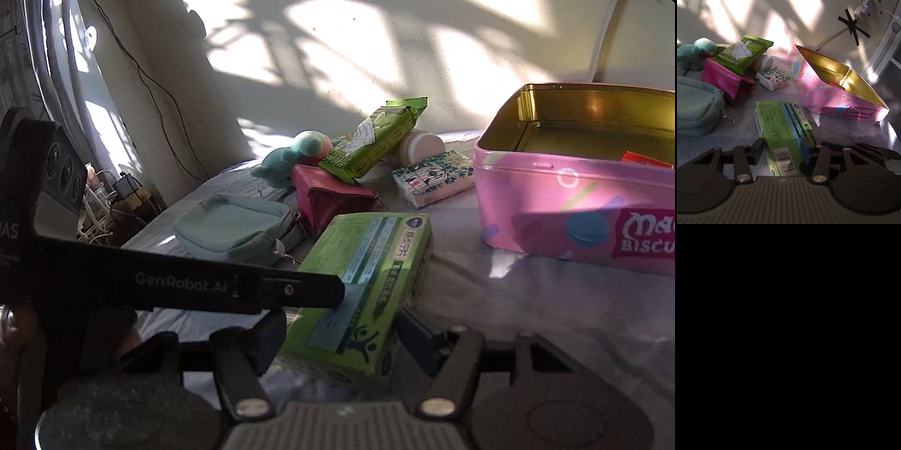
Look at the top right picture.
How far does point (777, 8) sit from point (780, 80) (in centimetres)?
28.1

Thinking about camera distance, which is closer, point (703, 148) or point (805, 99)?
point (703, 148)

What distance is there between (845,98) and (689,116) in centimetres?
27.8

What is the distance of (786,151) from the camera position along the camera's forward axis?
0.14m

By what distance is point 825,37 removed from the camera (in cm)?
45.6

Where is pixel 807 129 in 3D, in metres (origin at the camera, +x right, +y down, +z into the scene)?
(0.026, 0.024, 0.176)

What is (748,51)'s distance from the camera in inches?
9.96

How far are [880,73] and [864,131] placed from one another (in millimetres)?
512

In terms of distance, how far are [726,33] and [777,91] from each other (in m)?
0.29

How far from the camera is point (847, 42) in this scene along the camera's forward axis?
1.611ft

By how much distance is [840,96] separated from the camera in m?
0.25

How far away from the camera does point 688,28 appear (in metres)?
0.26

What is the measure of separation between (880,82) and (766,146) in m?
0.75

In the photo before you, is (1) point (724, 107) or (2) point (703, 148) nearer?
(2) point (703, 148)

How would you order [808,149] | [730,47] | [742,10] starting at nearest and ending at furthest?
[808,149]
[730,47]
[742,10]

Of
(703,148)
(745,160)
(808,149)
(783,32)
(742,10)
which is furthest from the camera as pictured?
(783,32)

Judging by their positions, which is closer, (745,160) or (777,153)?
(745,160)

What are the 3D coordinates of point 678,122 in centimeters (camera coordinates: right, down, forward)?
(-13.4, 1.3, 11.3)

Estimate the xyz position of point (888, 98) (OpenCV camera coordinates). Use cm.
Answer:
(55.5, -7.2, 55.4)

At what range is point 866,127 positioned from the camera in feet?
1.08

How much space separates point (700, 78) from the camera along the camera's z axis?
219 mm

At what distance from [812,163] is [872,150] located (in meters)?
0.12

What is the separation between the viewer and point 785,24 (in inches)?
14.92
